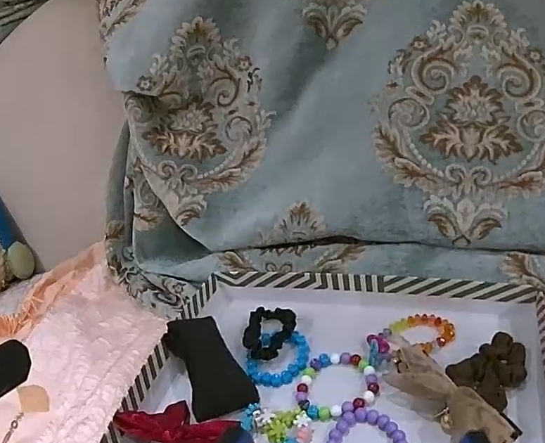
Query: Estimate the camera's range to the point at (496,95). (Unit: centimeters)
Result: 37.3
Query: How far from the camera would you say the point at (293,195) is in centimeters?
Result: 46.5
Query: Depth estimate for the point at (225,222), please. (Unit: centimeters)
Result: 50.1
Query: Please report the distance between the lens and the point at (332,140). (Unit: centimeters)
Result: 45.0
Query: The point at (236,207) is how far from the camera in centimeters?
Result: 49.9
